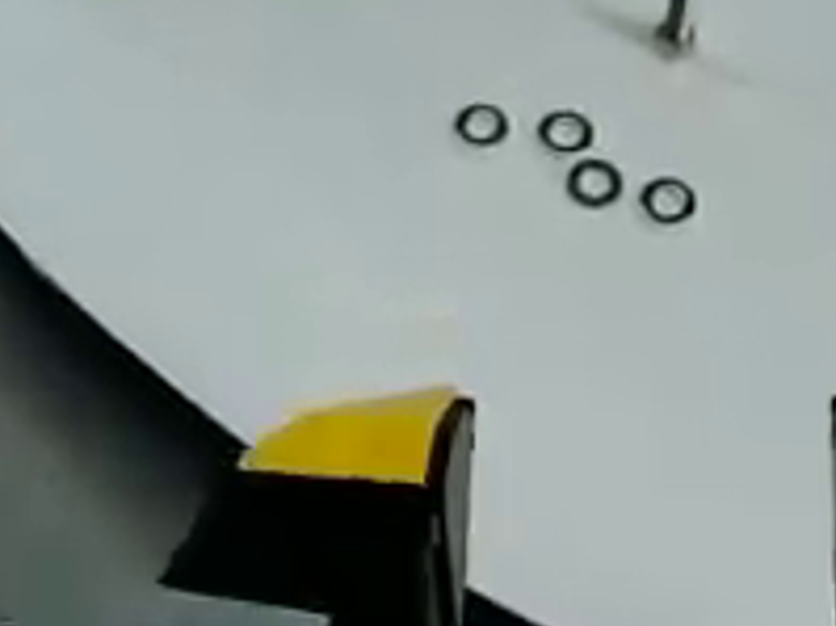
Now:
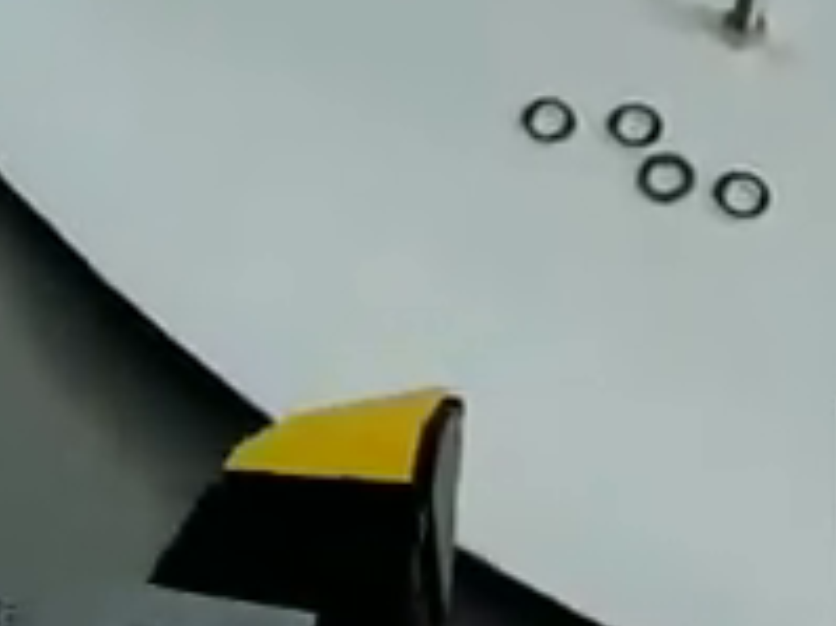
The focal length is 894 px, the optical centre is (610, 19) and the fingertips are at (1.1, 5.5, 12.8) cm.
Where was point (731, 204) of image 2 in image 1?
[657, 210]
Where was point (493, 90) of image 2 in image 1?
[428, 96]
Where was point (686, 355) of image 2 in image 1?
[618, 359]
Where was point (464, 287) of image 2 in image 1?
[397, 290]
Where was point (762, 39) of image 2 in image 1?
[693, 51]
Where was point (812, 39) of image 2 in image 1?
[746, 54]
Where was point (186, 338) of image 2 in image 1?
[127, 339]
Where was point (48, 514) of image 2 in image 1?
[0, 515]
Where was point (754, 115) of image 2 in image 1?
[685, 125]
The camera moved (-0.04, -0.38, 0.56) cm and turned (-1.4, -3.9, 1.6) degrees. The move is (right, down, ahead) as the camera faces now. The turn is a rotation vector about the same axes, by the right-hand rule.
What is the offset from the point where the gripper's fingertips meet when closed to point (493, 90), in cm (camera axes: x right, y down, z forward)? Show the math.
Match in image 1: (428, 96)
Lens distortion: too large to triangulate
Estimated depth ~ 31.7 cm
Right of the camera = (x - centre x) * depth / focal length = (493 - 610) * 31.7 / 894 = -4.1 cm
Down from the camera = (y - centre y) * depth / focal length = (90 - 19) * 31.7 / 894 = 2.5 cm
Offset = (right, down, depth) - fingertips = (-4.1, 2.5, 31.7) - (1.1, 5.5, 12.8) = (-5.2, -3.0, 18.9) cm
Is that point where the fingertips would close? no
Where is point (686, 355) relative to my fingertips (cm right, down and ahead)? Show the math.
Match in image 1: (618, 359)
Lens distortion: large, but it has little effect on this depth
Corrected for the turn = (618, 359) rotated by (1.4, 3.9, -1.6) degrees = (688, 334)
Shift in y = 334 - 355 = -21 px
Pixels from centre = 334 - 19 = 315 px
Depth = (focal length * move down - pixels from centre * move ahead) / shift = (894 * (-0.38) - 315 * 0.56) / (-21) = (-339.72 - 176.4) / (-21) = -516.12 / (-21) = 24.6 cm
Right of the camera ~ 2.2 cm
Down from the camera ~ 9.8 cm
Offset = (right, down, depth) - fingertips = (2.2, 9.8, 24.6) - (1.1, 5.5, 12.8) = (1.1, 4.3, 11.8) cm
Is that point where the fingertips would close? no
